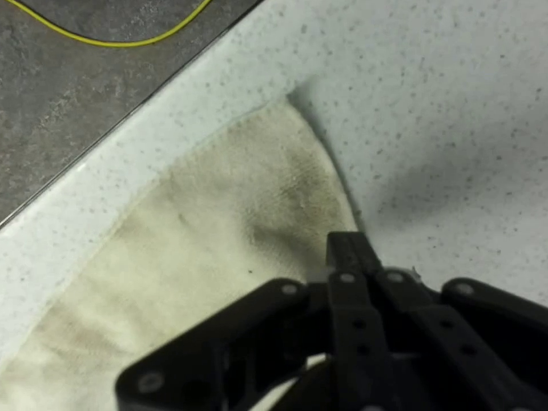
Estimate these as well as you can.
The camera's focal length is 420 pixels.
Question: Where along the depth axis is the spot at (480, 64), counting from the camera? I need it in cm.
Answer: 17.0 centimetres

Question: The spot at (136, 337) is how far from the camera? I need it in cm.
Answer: 22.4 centimetres

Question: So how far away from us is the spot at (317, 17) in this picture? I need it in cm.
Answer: 16.4 centimetres

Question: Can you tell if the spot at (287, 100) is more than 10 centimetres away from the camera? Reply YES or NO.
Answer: YES

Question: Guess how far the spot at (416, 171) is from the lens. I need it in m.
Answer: 0.189 metres

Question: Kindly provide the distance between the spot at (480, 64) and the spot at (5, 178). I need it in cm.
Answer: 127.2 centimetres

